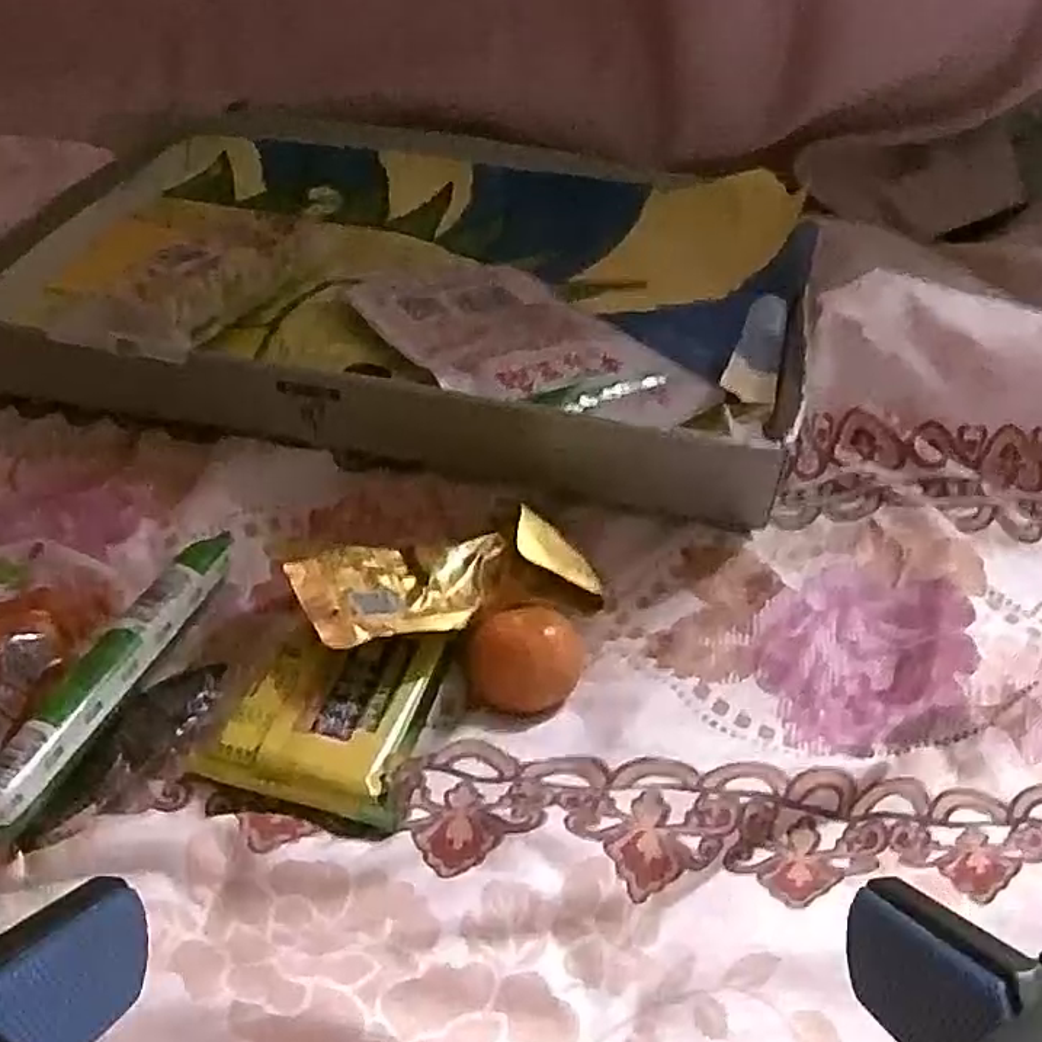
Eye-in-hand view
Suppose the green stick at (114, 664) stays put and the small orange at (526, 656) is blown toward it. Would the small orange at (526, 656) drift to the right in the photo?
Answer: No
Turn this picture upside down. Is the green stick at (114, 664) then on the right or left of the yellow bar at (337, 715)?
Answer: Right
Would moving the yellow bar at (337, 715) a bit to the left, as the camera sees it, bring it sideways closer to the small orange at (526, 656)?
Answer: No
